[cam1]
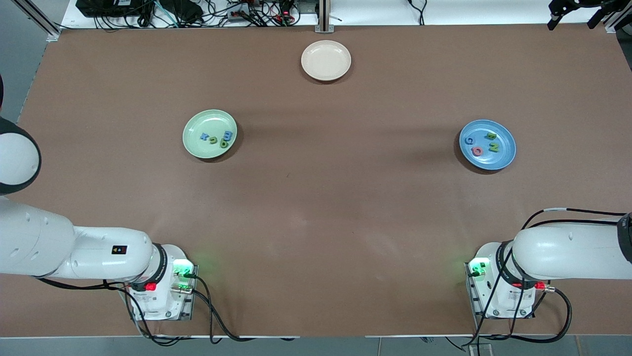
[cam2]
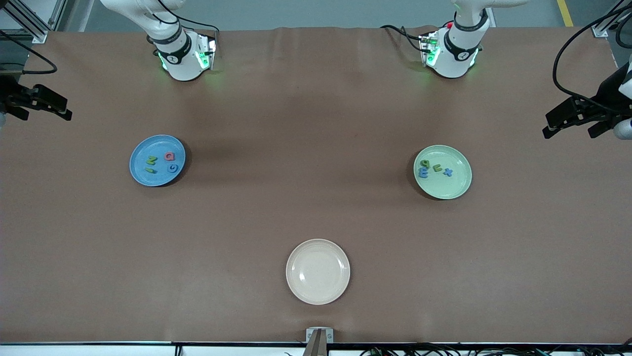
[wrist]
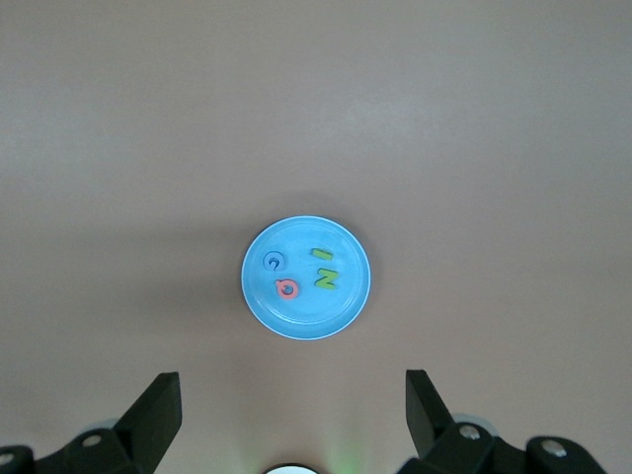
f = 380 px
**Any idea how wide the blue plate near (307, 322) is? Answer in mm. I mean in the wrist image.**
It's about 198 mm across.

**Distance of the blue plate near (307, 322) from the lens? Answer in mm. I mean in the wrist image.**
I'd estimate 616 mm.

